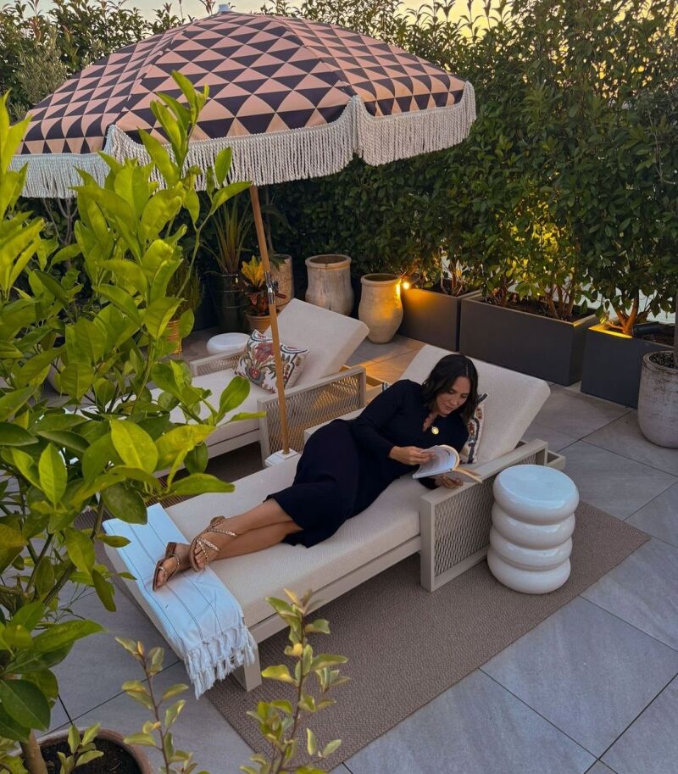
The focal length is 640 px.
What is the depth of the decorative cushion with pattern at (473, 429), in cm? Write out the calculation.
Opposite edges: (482, 393), (466, 464)
Real size ~ 36.8 cm
Apparent size = sqrt((482 - 466)**2 + (464 - 393)**2) = 73 px
Distance from the camera = focal length * real size / apparent size = 640 * 36.8 / 73 = 322.6 cm
